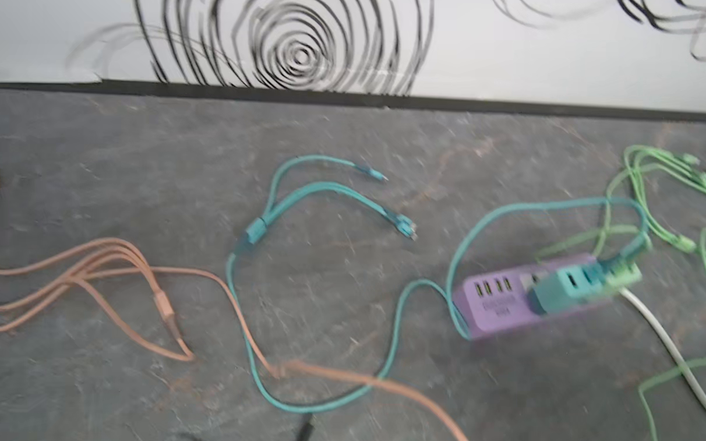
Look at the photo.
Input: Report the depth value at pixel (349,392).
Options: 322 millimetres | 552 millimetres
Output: 322 millimetres
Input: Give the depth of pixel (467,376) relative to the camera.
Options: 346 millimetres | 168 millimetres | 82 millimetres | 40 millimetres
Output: 346 millimetres
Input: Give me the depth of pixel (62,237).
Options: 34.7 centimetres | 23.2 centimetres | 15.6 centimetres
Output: 34.7 centimetres
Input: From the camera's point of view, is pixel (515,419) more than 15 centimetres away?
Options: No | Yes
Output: Yes
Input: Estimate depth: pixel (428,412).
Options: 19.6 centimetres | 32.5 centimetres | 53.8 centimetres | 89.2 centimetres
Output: 32.5 centimetres
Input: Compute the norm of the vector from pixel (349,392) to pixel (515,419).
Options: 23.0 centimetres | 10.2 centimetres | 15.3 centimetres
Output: 15.3 centimetres
